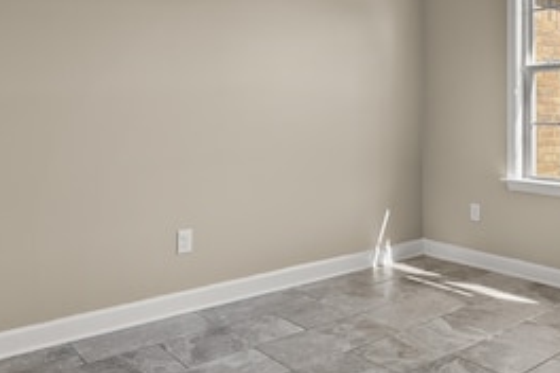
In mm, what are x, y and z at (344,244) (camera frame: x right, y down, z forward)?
(453, 374, 3972)

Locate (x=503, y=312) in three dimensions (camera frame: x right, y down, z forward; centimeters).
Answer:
(122, 67, 315)

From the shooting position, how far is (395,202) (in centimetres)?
423

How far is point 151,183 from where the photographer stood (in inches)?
124

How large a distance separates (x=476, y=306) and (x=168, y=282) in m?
1.68

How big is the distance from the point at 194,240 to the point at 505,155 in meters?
2.06

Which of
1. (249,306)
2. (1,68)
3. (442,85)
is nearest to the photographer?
(1,68)

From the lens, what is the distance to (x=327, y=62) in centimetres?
374

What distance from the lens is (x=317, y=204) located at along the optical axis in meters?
3.81

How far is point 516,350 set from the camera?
2.68 metres

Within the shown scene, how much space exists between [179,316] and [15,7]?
1722 millimetres

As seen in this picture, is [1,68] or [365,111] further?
[365,111]

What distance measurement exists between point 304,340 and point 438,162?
6.26ft

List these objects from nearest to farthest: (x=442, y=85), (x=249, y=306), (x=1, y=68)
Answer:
1. (x=1, y=68)
2. (x=249, y=306)
3. (x=442, y=85)

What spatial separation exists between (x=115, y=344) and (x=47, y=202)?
73cm

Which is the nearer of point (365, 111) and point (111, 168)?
point (111, 168)

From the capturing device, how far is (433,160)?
4260mm

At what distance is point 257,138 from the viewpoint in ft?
11.5

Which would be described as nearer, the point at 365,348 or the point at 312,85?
the point at 365,348

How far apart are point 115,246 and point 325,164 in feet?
4.58

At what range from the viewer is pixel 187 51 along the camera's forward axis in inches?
125

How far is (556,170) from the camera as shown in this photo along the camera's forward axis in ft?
11.8

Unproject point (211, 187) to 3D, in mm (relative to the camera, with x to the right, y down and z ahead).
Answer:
(-365, -12, 3355)
